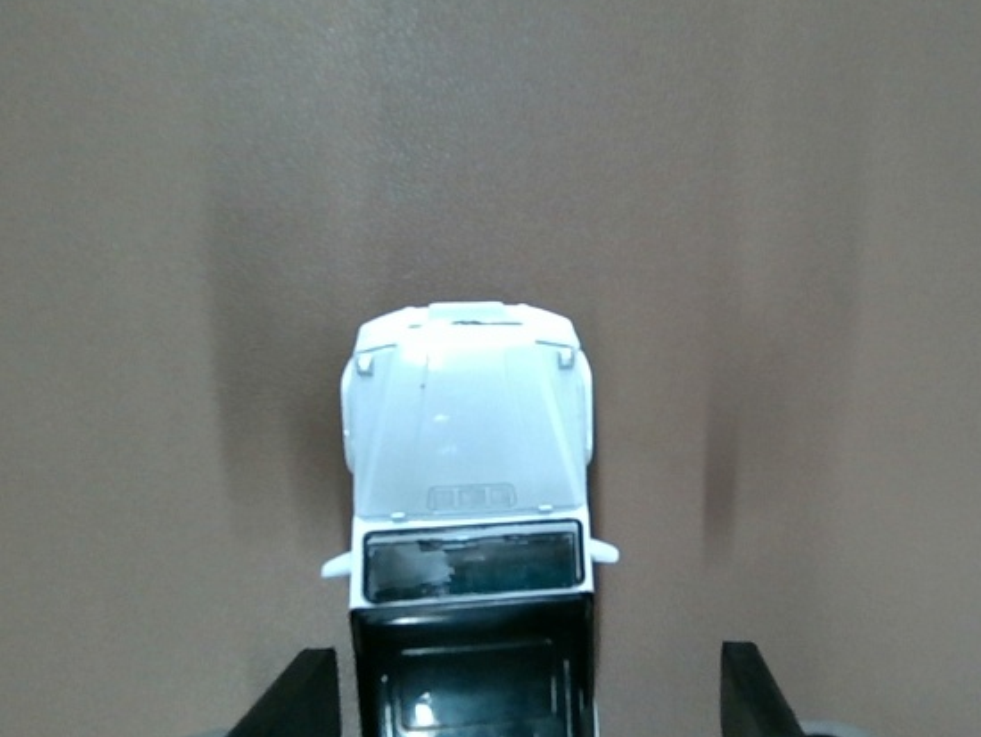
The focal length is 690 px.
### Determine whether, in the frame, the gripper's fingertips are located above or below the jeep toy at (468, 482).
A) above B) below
B

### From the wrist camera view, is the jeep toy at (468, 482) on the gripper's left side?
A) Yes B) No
A

